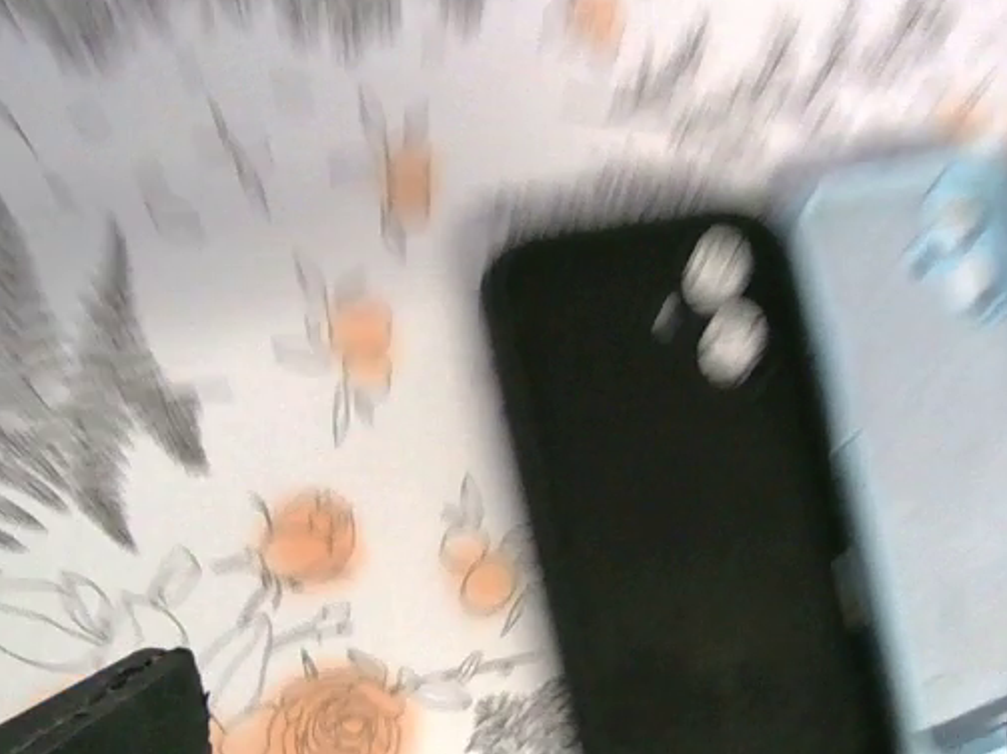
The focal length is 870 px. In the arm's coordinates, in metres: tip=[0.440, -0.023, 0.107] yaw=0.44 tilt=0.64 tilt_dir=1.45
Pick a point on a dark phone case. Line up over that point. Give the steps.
Dark phone case: pixel (675, 467)
Spot straight below the gripper: (445, 585)
Offset right in the picture: about 0.053 m
Offset up in the picture: about 0.025 m
Picture right, in the arm's axes = (cos(yaw), sin(yaw)) = (cos(0.44), sin(0.44)) = (0.905, 0.426)
Picture up, in the arm's axes = (-sin(yaw), cos(yaw)) = (-0.426, 0.905)
Move = offset right * picture right + offset up * picture up = 0.053 * (0.905, 0.426) + 0.025 * (-0.426, 0.905) = (0.037, 0.045) m
Target = tip + move = (0.440, -0.023) + (0.037, 0.045) = (0.477, 0.022) m
Distance to move = sqrt(0.037^2 + 0.045^2) = 0.058 m
Lined up before the move (within 0.02 m)? 0.058 >= 0.02, so no
